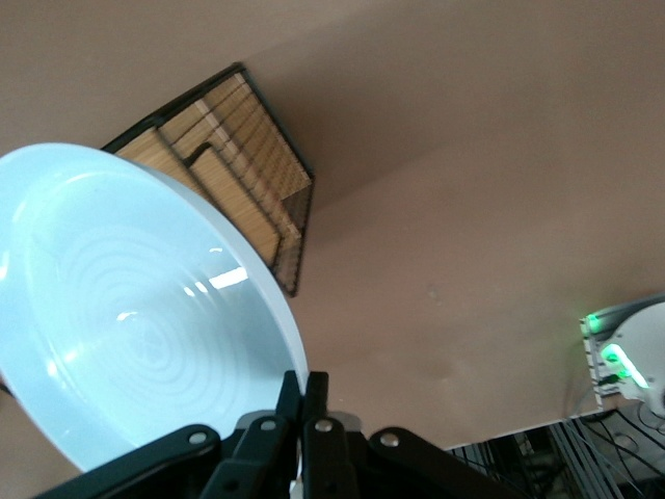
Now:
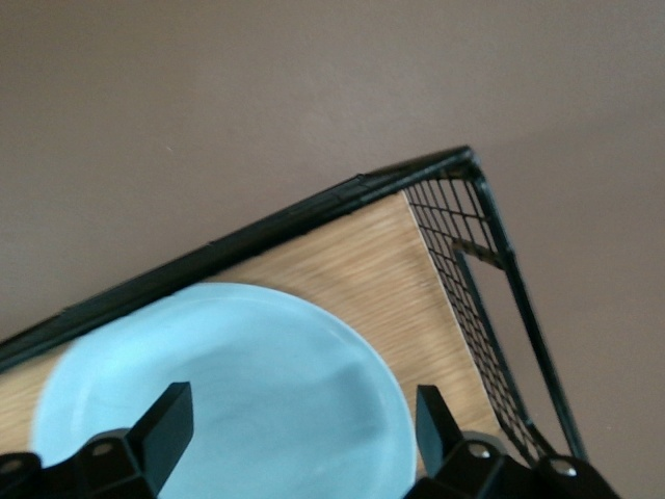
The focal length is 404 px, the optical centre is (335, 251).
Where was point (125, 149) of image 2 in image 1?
[61, 66]
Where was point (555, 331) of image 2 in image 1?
[412, 167]
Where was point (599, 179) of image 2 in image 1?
[435, 39]
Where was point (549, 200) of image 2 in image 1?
[394, 63]
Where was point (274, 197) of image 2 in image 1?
[180, 89]
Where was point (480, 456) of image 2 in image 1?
on the gripper
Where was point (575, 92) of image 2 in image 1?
out of view
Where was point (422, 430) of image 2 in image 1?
on the gripper
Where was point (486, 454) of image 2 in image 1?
on the gripper
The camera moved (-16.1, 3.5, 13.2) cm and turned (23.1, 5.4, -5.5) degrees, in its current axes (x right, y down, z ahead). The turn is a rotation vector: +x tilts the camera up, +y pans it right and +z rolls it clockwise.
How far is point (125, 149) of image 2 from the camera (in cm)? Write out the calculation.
Same point in image 1: (61, 66)
Lens distortion: small
With the camera's turn undone = (61, 66) rotated by (-23.1, -5.4, 5.5) degrees = (46, 209)
Parallax in x = 46 - 125 = -79 px
Pixels from centre = 46 - 335 = -289 px
Depth = (focal length × move right - pixels from centre × move ahead) / parallax = (404 × (-16.1) - (-289) × 13.2) / (-79) = (-6504.4 - (-3814.8)) / (-79) = -2689.6 / (-79) = 34.0 cm
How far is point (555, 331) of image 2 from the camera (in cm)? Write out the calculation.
Same point in image 1: (412, 167)
Lens distortion: small
With the camera's turn undone = (412, 167) rotated by (-23.1, -5.4, 5.5) degrees = (372, 338)
Parallax in x = 372 - 555 = -183 px
Pixels from centre = 372 - 335 = 37 px
Depth = (focal length × move right - pixels from centre × move ahead) / parallax = (404 × (-16.1) - 37 × 13.2) / (-183) = (-6504.4 - 488.4) / (-183) = -6992.8 / (-183) = 38.2 cm
